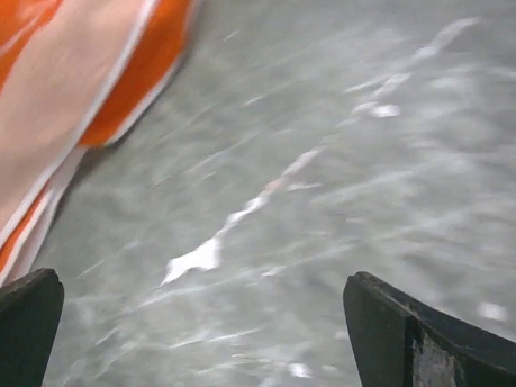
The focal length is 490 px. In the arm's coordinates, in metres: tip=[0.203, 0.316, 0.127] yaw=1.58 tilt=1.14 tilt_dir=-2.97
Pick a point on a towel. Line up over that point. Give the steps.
Towel: at (16, 102)
Spot straight below the gripper: (288, 308)
Error right in the picture ≈ -0.136 m
Error up in the picture ≈ 0.113 m
Picture right, in the arm's axes = (cos(yaw), sin(yaw)) = (cos(1.58), sin(1.58)) = (-0.009, 1.000)
Picture up, in the arm's axes = (-sin(yaw), cos(yaw)) = (-1.000, -0.009)
Move = error right × picture right + error up × picture up = -0.136 × (-0.009, 1.000) + 0.113 × (-1.000, -0.009) = (-0.112, -0.137) m
New position = tip + move = (0.203, 0.316) + (-0.112, -0.137) = (0.091, 0.179) m
Length of the move = √((-0.112)² + (-0.137)²) = 0.177 m
Lined up before moving (within 0.02 m)? 0.177 ≥ 0.02, so no
